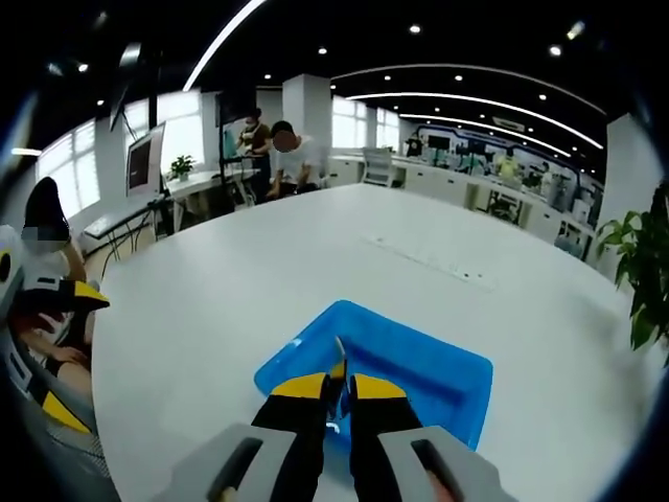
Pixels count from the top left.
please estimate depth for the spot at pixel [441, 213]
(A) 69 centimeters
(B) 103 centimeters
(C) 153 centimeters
(A)
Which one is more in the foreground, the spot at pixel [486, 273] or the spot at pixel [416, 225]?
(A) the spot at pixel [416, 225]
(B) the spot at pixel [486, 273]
(B)
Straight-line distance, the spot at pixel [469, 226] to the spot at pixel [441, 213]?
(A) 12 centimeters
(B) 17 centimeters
(A)
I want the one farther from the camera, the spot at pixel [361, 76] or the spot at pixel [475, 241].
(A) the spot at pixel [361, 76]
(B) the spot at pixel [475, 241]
(A)
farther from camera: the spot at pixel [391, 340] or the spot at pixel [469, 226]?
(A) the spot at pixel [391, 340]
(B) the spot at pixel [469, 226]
(B)
